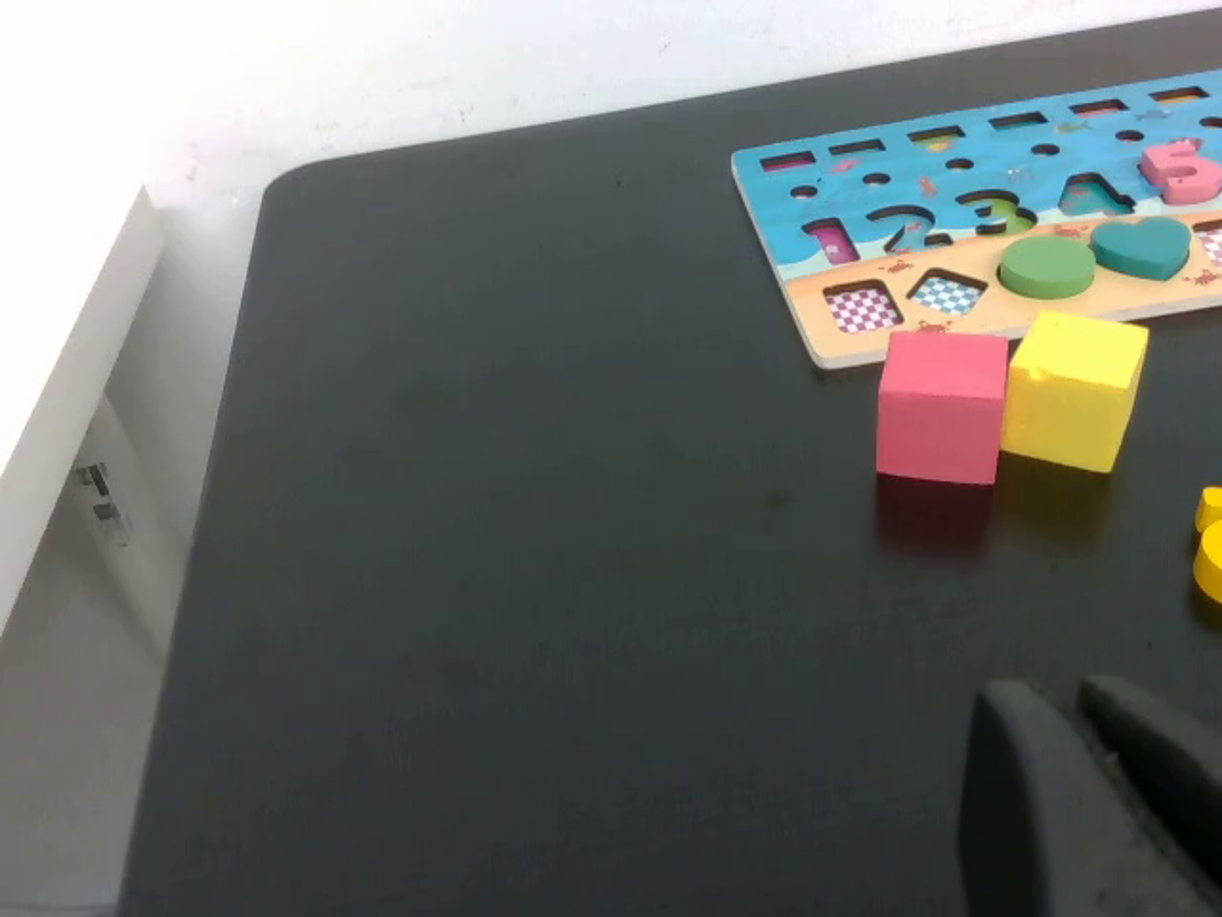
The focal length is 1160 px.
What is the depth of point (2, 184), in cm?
63.2
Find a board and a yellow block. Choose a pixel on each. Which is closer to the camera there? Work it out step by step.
Board: at (888, 224), depth ~ 53.8 cm
Yellow block: at (1075, 367), depth ~ 38.5 cm
Comparison: 38.5 < 53.8
Closer to the camera: yellow block
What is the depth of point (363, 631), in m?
0.38
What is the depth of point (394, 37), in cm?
62.3
